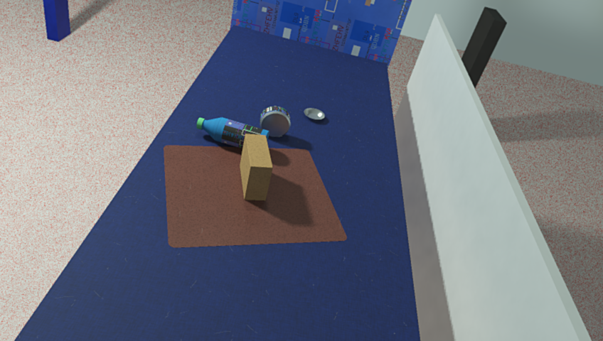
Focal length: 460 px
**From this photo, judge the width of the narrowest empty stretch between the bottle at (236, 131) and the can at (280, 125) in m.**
0.040

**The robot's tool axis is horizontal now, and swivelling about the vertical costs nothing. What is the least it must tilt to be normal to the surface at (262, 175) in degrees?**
0

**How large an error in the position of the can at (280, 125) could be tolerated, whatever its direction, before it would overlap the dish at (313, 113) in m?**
0.118

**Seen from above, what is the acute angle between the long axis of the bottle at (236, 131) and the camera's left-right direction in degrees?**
11

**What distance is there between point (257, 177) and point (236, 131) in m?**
0.205

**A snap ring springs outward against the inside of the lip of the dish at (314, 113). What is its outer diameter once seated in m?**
0.064

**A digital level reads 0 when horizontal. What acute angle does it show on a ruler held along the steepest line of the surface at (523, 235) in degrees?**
90

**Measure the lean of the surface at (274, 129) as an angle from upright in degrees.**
0

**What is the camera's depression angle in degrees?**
36

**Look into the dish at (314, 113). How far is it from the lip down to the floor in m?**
0.012

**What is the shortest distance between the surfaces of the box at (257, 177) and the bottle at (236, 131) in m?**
0.037

